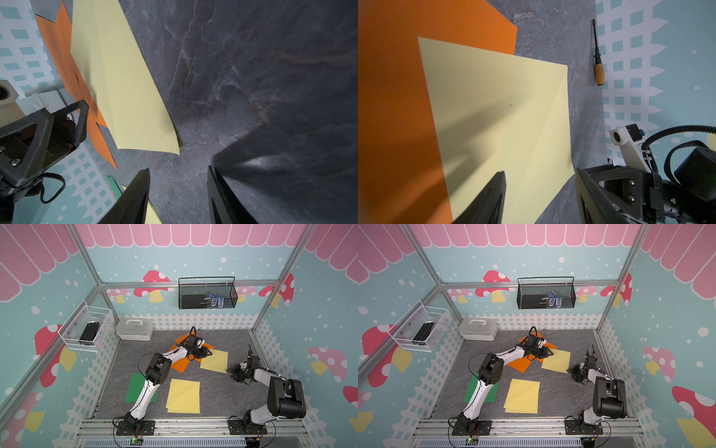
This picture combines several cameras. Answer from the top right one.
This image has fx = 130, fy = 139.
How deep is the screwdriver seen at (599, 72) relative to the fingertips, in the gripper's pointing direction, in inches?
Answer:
11.3 in.
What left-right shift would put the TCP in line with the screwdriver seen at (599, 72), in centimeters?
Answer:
Around 16.5 cm to the right.
